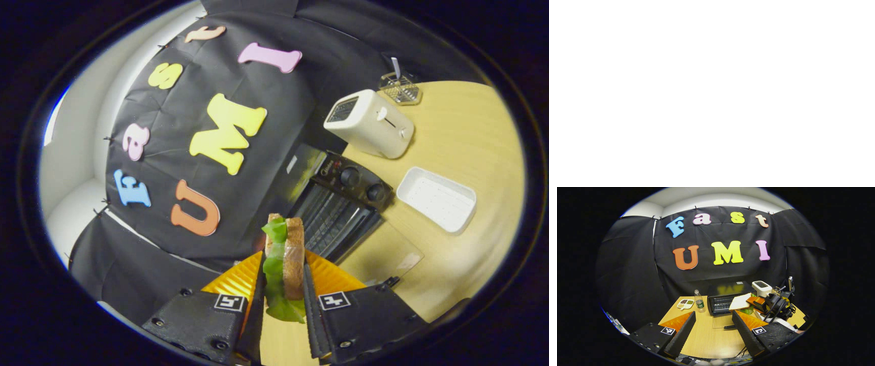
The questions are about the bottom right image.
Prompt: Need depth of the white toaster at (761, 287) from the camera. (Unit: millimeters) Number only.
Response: 571

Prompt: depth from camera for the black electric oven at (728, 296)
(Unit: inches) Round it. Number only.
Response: 19

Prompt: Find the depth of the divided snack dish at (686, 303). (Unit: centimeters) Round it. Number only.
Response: 68

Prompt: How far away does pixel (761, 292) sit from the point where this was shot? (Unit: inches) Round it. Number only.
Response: 21

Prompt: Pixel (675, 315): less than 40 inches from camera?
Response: yes

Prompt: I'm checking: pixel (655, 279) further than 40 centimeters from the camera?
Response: yes

